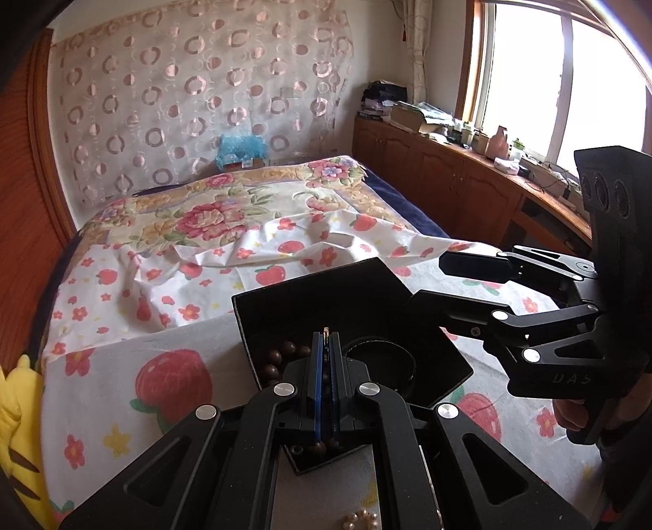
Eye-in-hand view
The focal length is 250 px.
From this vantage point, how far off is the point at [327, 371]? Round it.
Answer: 4 inches.
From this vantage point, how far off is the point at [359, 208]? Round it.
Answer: 38 inches.
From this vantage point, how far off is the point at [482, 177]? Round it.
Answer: 42 inches.
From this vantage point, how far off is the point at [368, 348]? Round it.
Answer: 8 inches.
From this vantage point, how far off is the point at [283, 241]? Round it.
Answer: 30 inches.
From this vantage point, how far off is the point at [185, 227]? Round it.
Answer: 32 inches.
